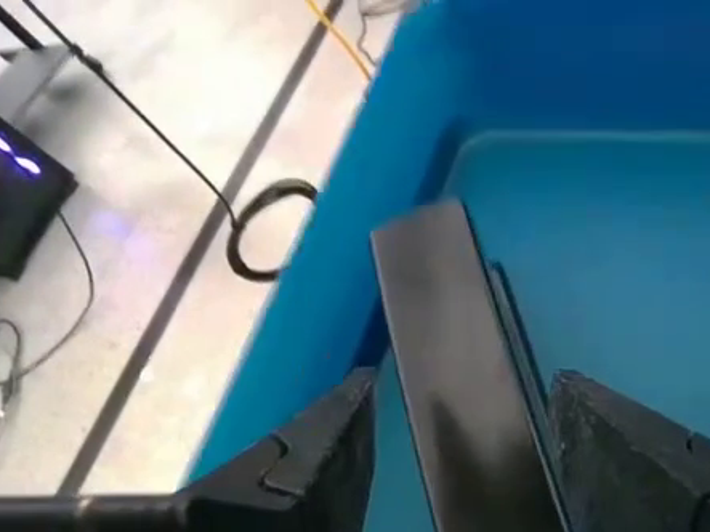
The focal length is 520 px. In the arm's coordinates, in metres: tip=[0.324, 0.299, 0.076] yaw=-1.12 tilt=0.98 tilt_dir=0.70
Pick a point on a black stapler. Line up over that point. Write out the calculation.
Black stapler: at (459, 385)
Going straight down, the gripper lands at: (477, 410)
Offset right in the picture ≈ -0.005 m
Offset up in the picture ≈ 0.007 m
Picture right, in the arm's axes = (cos(yaw), sin(yaw)) = (cos(-1.12), sin(-1.12)) = (0.436, -0.900)
Picture up, in the arm's axes = (-sin(yaw), cos(yaw)) = (0.900, 0.436)
Move = offset right * picture right + offset up * picture up = -0.005 * (0.436, -0.900) + 0.007 * (0.900, 0.436) = (0.004, 0.008) m
Target = tip + move = (0.324, 0.299) + (0.004, 0.008) = (0.328, 0.307) m
Length of the move = sqrt(0.004^2 + 0.008^2) = 0.009 m
Lined up before moving (within 0.02 m)? 0.009 < 0.02, so yes
